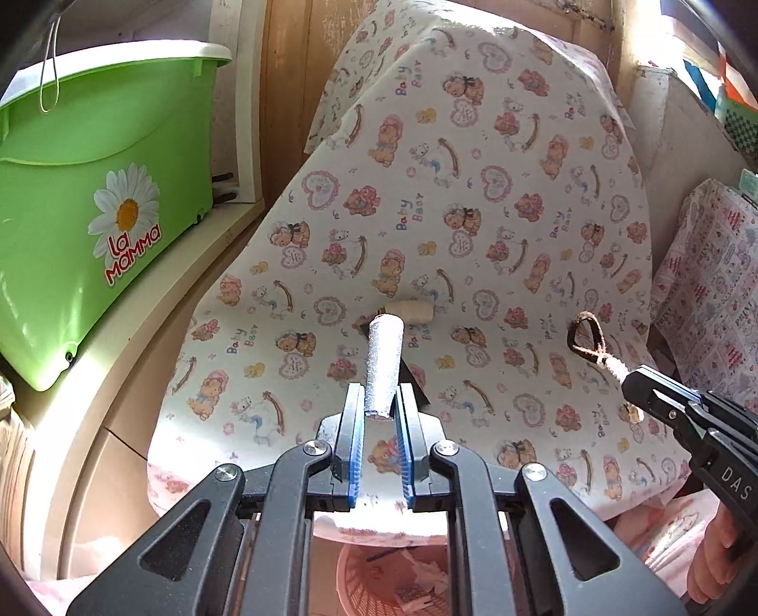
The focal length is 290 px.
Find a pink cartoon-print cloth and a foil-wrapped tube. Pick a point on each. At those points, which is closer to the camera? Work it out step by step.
Pink cartoon-print cloth: at (469, 178), depth ≈ 24.2 cm
Foil-wrapped tube: at (385, 330), depth ≈ 13.9 cm
Compare the depths: 13.9 < 24.2
Closer to the camera: foil-wrapped tube
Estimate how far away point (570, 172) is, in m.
0.223
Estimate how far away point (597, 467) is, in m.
0.177
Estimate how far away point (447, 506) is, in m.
0.066
